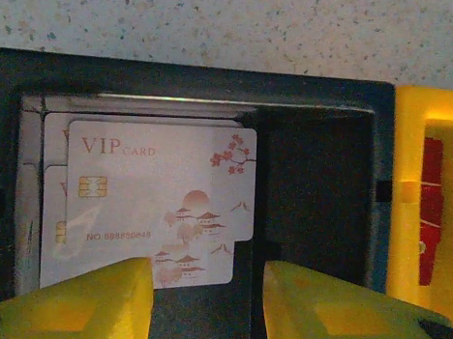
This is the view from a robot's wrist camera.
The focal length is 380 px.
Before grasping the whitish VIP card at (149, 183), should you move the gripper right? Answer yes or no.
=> No
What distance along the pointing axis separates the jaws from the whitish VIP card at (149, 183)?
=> About 72 millimeters.
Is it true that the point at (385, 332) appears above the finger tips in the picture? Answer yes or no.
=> No.
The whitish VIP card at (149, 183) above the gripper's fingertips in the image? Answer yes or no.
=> Yes.
